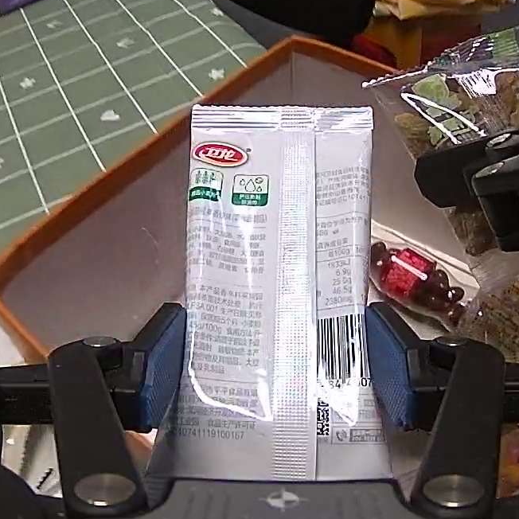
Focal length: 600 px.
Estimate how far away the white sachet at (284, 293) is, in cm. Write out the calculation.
True size ≈ 4.5 cm
Opposite edges: (185, 293), (366, 293)
Size in the image = 366 - 185 = 181 px
Depth = focal length · true size / size in the image = 600 · 4.5 / 181 = 14.9 cm
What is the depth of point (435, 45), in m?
0.935
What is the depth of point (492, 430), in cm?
7.1
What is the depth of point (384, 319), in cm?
13.3
